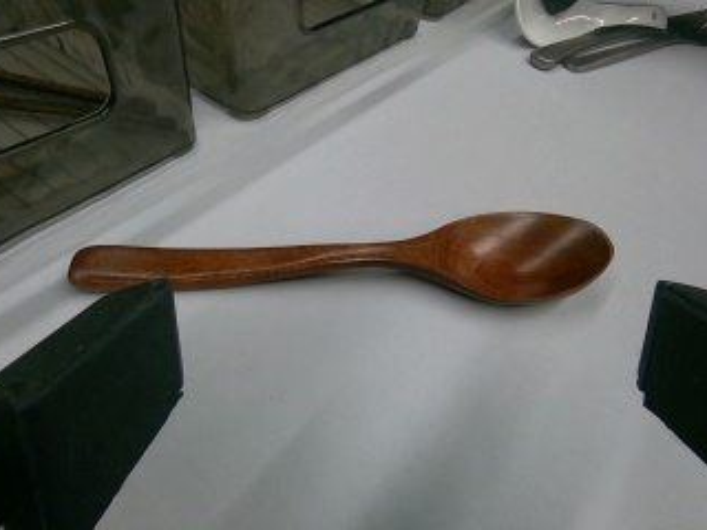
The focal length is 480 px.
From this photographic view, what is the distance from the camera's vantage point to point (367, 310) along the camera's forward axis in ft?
0.539

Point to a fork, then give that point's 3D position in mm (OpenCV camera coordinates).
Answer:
(672, 34), at (232, -168, 339)

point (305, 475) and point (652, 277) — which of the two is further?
point (652, 277)

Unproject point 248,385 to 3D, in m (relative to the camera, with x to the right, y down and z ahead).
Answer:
(-0.031, 0.036, 0.142)

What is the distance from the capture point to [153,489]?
122 millimetres

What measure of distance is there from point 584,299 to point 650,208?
2.96 inches

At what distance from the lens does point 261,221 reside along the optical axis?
0.184 meters

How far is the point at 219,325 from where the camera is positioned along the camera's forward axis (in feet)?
0.505

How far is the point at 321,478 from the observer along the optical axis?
128 millimetres

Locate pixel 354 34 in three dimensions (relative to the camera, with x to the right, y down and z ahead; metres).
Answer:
(0.001, -0.119, 0.247)

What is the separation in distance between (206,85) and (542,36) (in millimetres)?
220

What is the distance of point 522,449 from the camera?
0.455 ft

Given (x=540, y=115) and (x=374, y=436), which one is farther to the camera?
(x=540, y=115)

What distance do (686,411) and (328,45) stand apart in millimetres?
217

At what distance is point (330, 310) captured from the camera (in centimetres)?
16.3

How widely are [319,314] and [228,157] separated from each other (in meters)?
0.087

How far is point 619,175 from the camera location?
0.759ft

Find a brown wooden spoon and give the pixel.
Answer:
[341, 259]

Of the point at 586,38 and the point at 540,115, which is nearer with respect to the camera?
the point at 540,115
